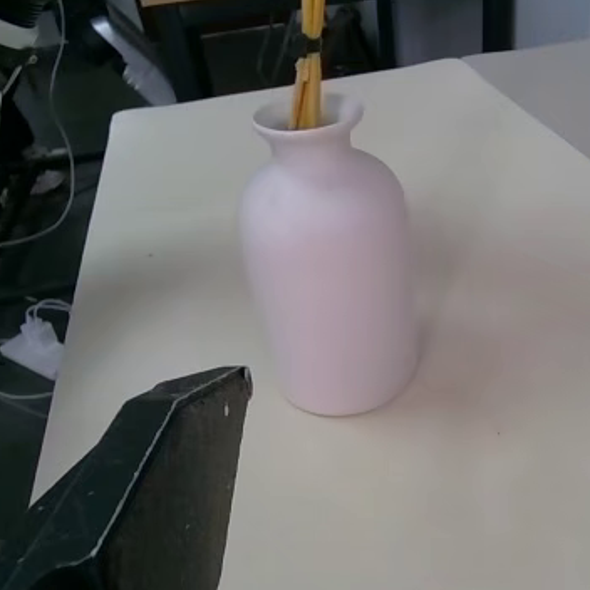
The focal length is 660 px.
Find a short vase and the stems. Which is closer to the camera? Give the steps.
Short vase: pixel (332, 282), depth ≈ 27.5 cm
Stems: pixel (312, 24), depth ≈ 24.9 cm
Compare the depths: 24.9 < 27.5
Closer: stems
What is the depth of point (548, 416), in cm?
31.9
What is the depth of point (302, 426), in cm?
32.8
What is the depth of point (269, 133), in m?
0.25
